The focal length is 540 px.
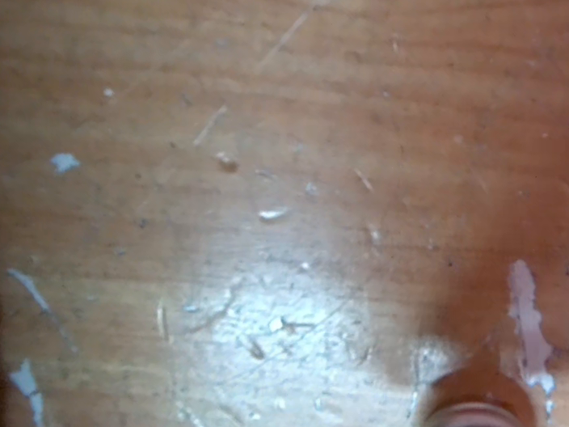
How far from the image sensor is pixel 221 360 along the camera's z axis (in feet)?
0.400

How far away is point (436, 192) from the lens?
3.81 inches

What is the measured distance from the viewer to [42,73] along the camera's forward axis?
110mm

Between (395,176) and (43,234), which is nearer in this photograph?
(395,176)

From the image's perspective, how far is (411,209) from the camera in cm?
9.9

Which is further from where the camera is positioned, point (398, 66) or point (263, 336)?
point (263, 336)

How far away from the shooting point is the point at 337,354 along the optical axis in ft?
0.375

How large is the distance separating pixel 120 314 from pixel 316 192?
46 millimetres

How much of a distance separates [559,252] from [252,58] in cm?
6.5

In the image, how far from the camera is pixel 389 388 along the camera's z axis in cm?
11.4

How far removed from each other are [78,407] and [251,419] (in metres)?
0.035

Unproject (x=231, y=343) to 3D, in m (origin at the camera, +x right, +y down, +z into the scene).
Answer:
(-0.009, 0.024, 0.120)

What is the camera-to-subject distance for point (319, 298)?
11.1cm

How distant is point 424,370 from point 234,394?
0.129ft

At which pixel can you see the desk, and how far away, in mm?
(455, 22), 86 mm

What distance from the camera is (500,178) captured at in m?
0.092

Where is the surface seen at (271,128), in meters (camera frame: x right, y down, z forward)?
(-0.001, -0.014, 0.102)
